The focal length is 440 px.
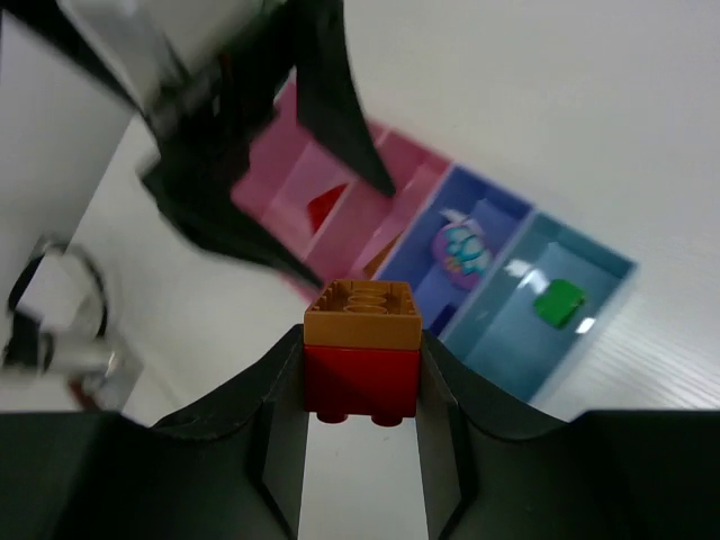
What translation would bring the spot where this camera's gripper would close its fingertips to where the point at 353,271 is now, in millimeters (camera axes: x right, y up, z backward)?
(-12, 25, -301)

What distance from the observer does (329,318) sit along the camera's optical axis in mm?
118

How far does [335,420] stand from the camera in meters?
0.124

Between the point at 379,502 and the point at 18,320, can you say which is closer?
the point at 379,502

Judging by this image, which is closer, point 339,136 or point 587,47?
point 339,136

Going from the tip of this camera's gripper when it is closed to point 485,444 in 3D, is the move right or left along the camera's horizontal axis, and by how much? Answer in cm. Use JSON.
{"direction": "right", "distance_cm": 1.8}

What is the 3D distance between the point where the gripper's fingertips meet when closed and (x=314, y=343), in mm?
32

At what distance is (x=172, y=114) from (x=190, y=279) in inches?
17.28

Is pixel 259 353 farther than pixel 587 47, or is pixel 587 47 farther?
pixel 259 353

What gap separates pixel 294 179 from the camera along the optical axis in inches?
20.52

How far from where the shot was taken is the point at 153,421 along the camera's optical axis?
55.4 cm

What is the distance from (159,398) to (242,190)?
288 mm

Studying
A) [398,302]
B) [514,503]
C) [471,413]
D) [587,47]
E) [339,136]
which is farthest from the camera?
[587,47]

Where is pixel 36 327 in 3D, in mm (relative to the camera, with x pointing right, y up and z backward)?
(-418, -66, -551)

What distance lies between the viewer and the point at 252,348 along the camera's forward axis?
19.76 inches

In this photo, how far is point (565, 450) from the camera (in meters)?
0.042

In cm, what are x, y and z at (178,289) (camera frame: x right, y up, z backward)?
(-25.4, -1.9, -59.0)

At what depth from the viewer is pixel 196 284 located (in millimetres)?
574

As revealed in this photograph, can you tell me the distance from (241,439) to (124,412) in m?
0.627

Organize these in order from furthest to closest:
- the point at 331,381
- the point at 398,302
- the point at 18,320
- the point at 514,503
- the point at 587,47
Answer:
the point at 18,320 > the point at 587,47 > the point at 398,302 > the point at 331,381 > the point at 514,503

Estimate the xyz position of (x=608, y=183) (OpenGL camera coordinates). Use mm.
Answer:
(192, 73, -352)

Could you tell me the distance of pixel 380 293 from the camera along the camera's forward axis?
0.167 m

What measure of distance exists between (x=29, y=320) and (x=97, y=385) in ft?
0.415

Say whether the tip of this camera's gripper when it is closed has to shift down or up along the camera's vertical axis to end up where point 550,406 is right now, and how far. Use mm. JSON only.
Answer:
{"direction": "down", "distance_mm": 79}

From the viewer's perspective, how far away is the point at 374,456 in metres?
0.400

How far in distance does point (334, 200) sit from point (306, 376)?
1.077 ft

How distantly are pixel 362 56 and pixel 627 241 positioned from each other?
35.6cm
